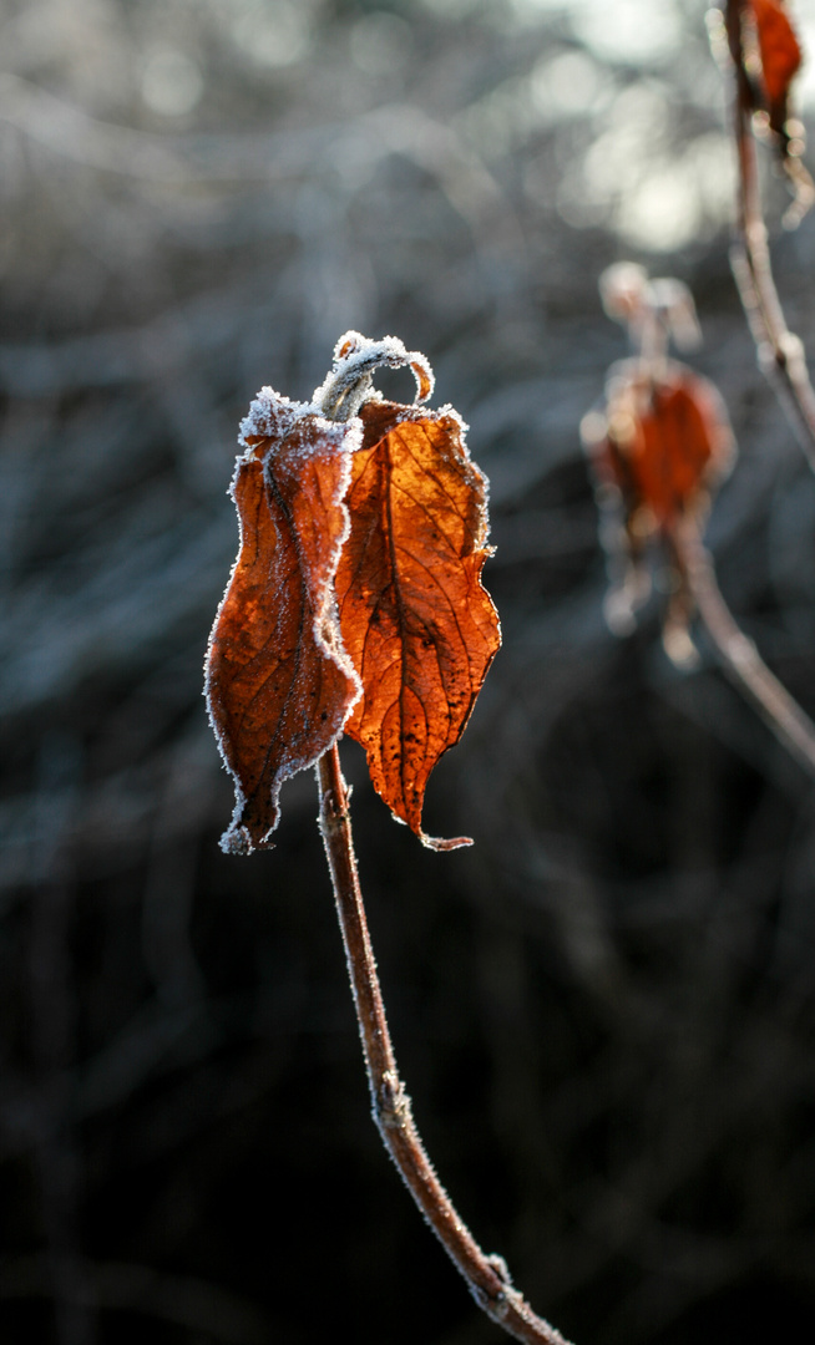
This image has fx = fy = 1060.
Q: So how far away from us is the frost-covered leaf seen at (413, 599) in this picture?
A: ~131 mm
Q: Find the distance between the brown leaf seen at (281, 610) and the frost-covered leaf seen at (413, 599).
A: ~18 mm
Q: how far is point (248, 612) from point (411, 514) in real life
A: ~24 mm
